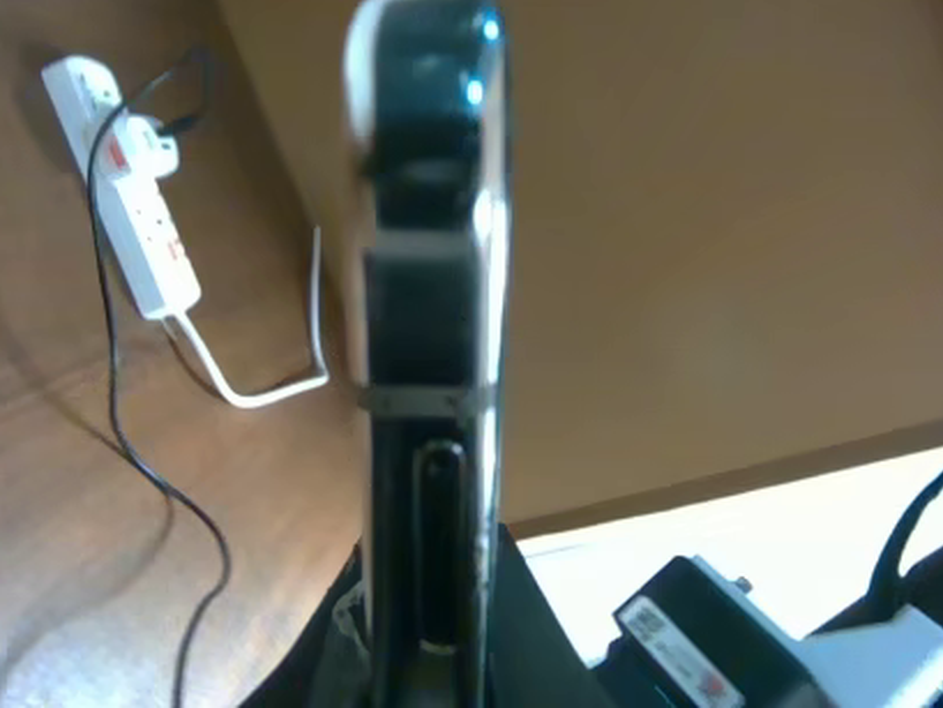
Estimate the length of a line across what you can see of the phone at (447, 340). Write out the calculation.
Real span ~ 1.1 cm
Edge pixels: (368, 343), (504, 339)
Span in pixels = sqrt((504 - 368)**2 + (343 - 339)**2) = 136 px
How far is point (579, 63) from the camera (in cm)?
87.3
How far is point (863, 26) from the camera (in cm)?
80.9
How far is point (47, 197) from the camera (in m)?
0.521
